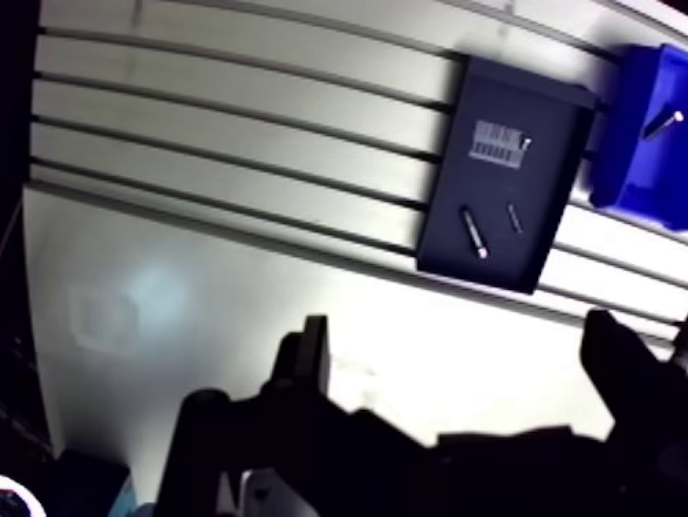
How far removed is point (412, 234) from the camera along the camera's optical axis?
0.523m

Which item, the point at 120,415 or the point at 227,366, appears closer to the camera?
the point at 227,366

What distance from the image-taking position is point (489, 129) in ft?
1.522

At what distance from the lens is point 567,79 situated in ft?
1.441

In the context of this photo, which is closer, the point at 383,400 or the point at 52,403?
the point at 383,400

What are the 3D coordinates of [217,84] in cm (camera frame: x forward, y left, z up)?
(47.5, 12.1, 16.6)

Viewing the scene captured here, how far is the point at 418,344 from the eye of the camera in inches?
22.15

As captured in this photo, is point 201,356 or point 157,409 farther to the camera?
point 157,409

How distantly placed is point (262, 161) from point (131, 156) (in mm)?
143

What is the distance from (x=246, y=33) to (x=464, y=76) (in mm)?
203

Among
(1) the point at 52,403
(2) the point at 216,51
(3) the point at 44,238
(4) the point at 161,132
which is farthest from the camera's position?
(1) the point at 52,403

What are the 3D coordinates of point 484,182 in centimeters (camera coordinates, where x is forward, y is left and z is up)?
(48.6, -13.3, 7.3)

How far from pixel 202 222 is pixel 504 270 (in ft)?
1.039

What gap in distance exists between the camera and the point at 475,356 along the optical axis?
1.850 feet

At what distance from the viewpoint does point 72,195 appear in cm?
53.1

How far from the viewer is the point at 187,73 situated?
1.550 ft

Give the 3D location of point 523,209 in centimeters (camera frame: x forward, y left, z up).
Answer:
(49.4, -17.6, 4.8)

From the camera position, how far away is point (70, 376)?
2.101ft

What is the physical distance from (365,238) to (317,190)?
0.230 ft

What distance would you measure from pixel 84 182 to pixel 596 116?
21.26 inches

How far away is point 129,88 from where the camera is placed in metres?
0.488

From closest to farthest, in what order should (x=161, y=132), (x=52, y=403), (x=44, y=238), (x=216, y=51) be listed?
(x=216, y=51)
(x=161, y=132)
(x=44, y=238)
(x=52, y=403)

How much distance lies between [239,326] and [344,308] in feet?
0.394
